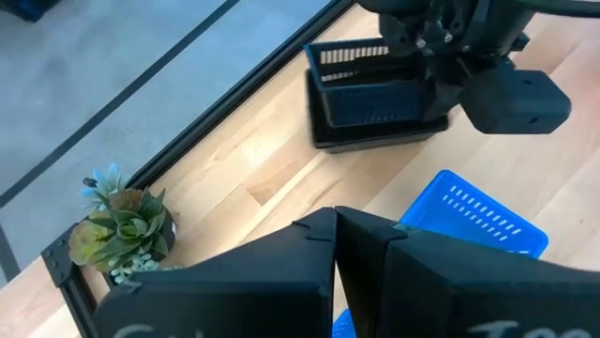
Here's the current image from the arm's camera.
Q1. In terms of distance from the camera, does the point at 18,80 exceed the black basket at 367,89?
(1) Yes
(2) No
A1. (1) Yes

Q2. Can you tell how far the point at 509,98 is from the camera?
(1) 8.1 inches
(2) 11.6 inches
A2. (1) 8.1 inches

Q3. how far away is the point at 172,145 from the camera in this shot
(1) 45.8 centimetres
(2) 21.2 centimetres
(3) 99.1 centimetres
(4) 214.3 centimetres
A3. (1) 45.8 centimetres

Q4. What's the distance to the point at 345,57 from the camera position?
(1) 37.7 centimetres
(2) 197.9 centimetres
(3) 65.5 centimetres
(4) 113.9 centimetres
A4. (1) 37.7 centimetres

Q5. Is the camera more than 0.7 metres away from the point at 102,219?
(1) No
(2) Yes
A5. (1) No

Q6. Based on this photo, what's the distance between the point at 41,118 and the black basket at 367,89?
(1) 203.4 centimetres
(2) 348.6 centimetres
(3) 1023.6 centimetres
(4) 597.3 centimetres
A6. (1) 203.4 centimetres

